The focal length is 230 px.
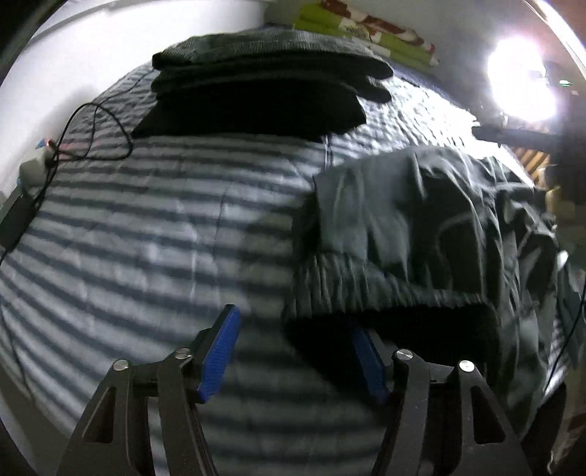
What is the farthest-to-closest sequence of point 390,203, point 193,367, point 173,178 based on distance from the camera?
point 173,178 → point 390,203 → point 193,367

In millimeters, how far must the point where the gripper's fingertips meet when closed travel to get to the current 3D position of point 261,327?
27

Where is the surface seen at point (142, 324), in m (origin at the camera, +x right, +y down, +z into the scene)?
(-0.104, 0.052, 0.124)

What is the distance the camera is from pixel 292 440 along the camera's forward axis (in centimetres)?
10.4

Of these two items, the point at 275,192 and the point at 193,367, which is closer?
the point at 193,367

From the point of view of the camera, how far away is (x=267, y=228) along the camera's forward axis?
0.177m

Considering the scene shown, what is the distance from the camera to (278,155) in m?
0.223

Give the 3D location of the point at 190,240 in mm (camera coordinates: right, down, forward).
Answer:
(-79, -6, 162)

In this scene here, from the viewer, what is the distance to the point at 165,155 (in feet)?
0.669

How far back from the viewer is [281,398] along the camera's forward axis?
0.384 ft

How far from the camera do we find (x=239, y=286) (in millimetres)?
150

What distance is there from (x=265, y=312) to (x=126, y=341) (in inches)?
4.12

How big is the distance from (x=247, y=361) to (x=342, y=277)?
79 mm

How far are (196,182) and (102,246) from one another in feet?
0.357

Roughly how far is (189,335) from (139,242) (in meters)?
0.090

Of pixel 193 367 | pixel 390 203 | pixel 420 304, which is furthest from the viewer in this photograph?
pixel 390 203

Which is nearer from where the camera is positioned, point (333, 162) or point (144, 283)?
point (144, 283)

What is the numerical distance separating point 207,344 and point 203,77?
9.57 inches

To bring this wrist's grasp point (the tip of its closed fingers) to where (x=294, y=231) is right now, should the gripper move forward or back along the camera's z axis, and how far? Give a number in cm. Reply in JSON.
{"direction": "forward", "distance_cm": 4.8}

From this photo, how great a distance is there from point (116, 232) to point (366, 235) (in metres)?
0.202

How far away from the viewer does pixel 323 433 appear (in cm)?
10.9

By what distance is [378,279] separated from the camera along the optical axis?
0.104m

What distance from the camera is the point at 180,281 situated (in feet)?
0.474

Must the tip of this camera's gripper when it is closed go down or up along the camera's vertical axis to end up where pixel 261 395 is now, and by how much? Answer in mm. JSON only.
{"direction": "down", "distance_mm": 55}

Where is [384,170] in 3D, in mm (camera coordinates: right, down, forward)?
(67, -57, 148)

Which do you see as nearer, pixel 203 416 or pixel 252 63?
pixel 203 416

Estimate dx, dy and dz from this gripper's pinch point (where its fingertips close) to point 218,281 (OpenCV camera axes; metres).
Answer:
(-0.052, -0.012, 0.019)
